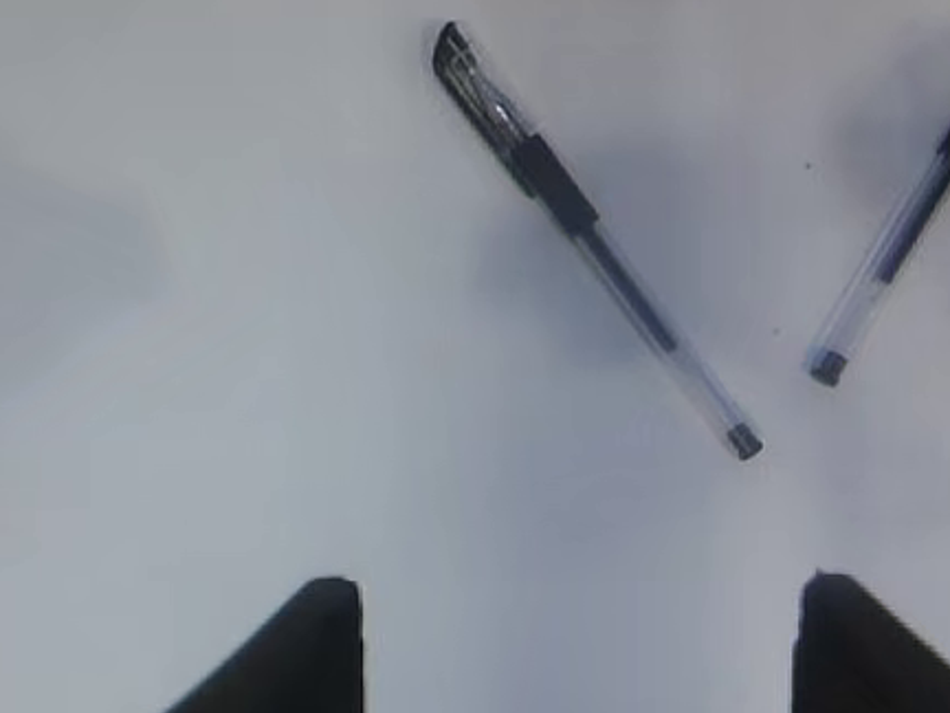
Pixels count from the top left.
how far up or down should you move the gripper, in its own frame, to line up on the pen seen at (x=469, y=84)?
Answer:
0.038m up
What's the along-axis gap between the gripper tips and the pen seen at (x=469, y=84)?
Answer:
0.215m
